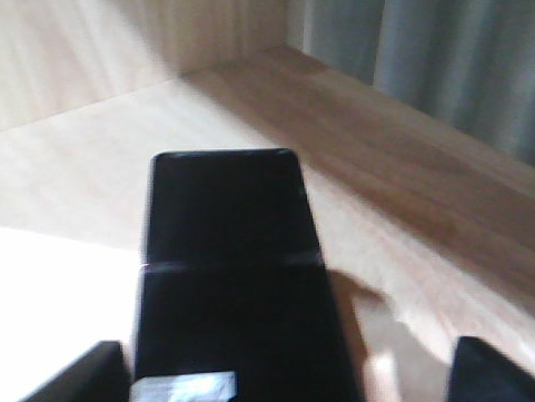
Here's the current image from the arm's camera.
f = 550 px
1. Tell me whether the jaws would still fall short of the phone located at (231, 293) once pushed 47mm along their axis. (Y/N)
Y
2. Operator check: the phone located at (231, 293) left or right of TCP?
left
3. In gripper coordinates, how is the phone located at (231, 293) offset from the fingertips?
left 23mm / down 31mm / forward 102mm
